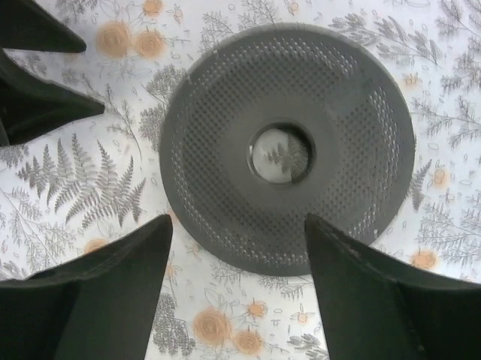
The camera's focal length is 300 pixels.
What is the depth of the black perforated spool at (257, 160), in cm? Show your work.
Actual span: about 19.9 cm
Endpoints: (170, 203), (400, 92)
Apparent span = sqrt((400 - 170)^2 + (203 - 92)^2) = 255 px
Distance = focal length * actual span / apparent span = 300 * 19.9 / 255 = 23.4 cm
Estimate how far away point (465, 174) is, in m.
0.275
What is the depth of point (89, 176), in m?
0.325
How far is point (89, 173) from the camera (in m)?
0.325
